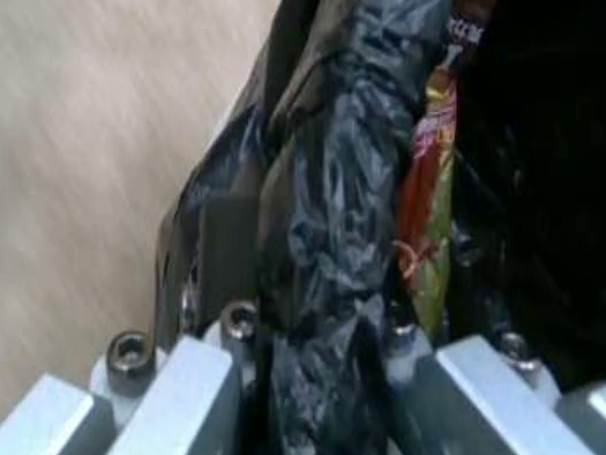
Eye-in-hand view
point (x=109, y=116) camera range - 44.8 cm
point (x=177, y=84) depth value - 49.3 cm
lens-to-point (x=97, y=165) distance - 42.8 cm
